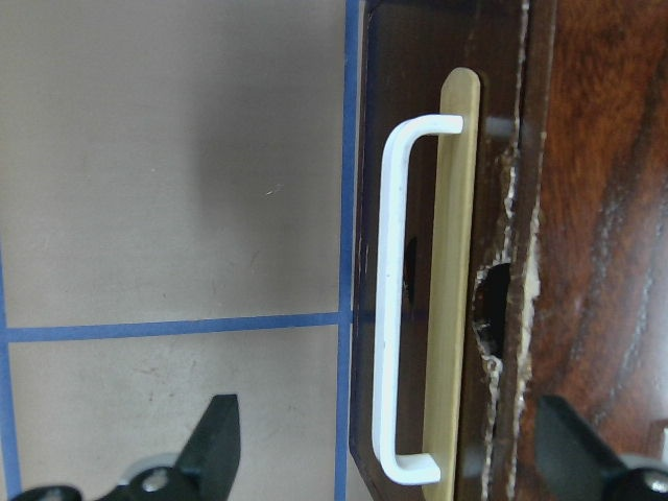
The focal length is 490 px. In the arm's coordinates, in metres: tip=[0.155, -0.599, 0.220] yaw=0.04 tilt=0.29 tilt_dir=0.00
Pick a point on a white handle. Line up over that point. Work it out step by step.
White handle: pixel (415, 469)
Spot straight below the gripper: (281, 242)
Offset right in the image ≈ 0.036 m
Offset up in the image ≈ -0.078 m
Image right, in the arm's axes = (cos(yaw), sin(yaw)) = (cos(0.04), sin(0.04)) = (0.999, 0.040)
Image up, in the arm's axes = (-sin(yaw), cos(yaw)) = (-0.040, 0.999)
Move = offset right × image right + offset up × image up = 0.036 × (0.999, 0.040) + (-0.078) × (-0.040, 0.999) = (0.039, -0.076) m
Target = tip + move = (0.155, -0.599) + (0.039, -0.076) = (0.194, -0.675) m
Length of the move = √(0.039² + (-0.076)²) = 0.085 m
Lined up before the move (within 0.02 m)? 0.085 ≥ 0.02, so no
